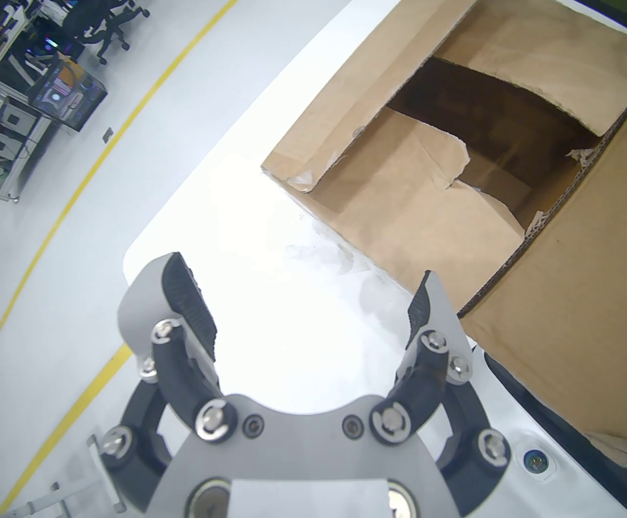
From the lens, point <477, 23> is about 19 cm away.
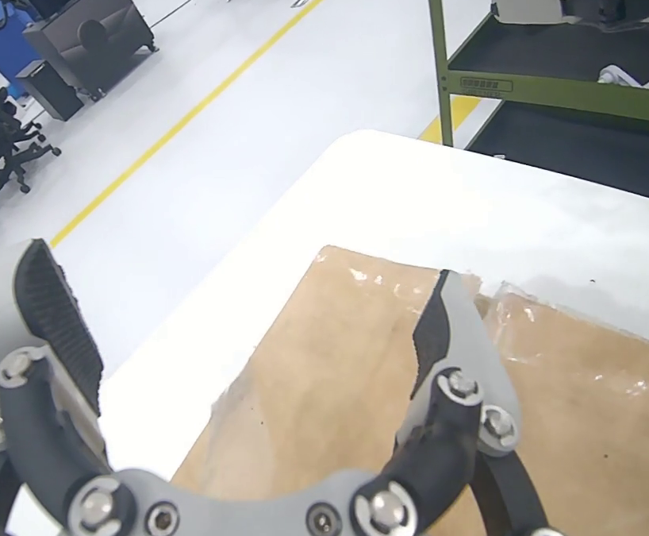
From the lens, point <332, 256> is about 30 cm away.
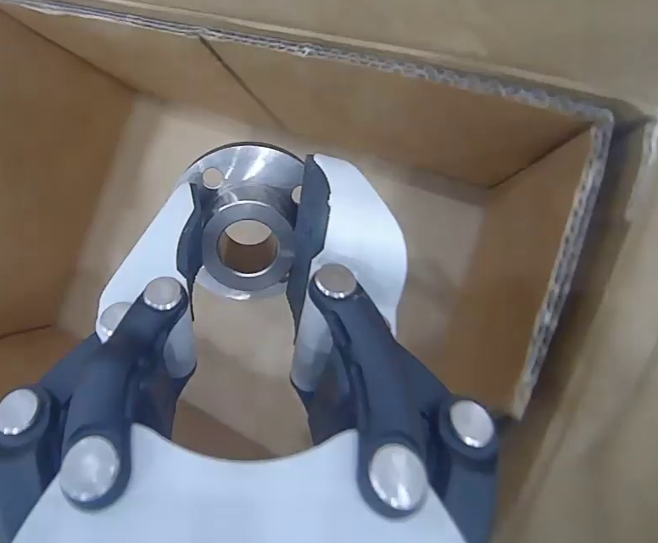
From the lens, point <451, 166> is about 25 cm away.
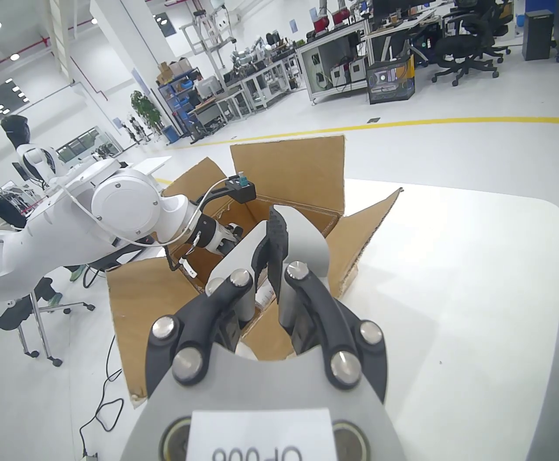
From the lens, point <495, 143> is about 136 cm away.
